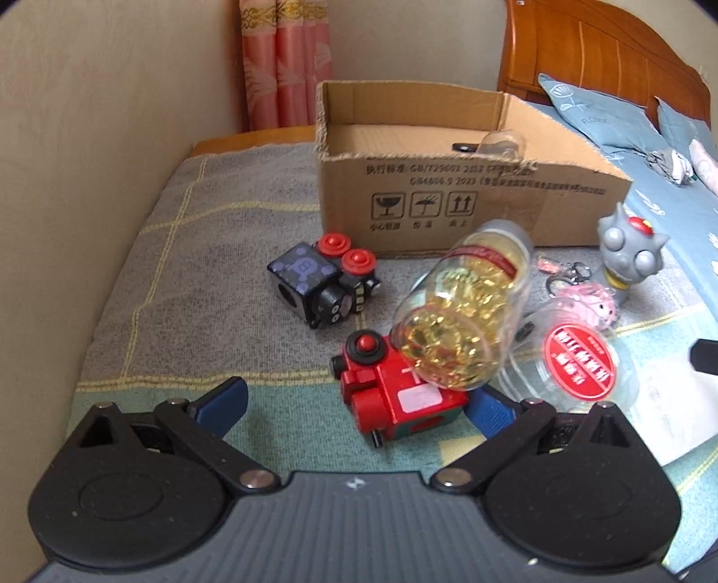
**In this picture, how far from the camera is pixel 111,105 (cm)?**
Somewhere near 18.7 centimetres.

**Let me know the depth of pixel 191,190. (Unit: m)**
0.286 metres from the camera.

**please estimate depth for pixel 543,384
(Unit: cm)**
It's about 12.4 centimetres away.

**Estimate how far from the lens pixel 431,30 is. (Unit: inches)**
About 37.8 inches from the camera.

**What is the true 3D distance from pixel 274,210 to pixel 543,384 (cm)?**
Approximately 22.6 centimetres.

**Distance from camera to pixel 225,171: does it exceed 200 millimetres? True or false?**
True

